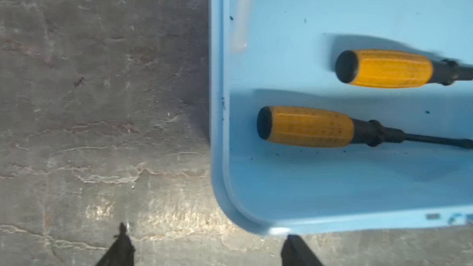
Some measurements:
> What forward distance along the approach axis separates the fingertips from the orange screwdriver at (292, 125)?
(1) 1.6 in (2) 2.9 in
2
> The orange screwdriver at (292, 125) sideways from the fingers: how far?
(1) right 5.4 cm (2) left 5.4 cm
1
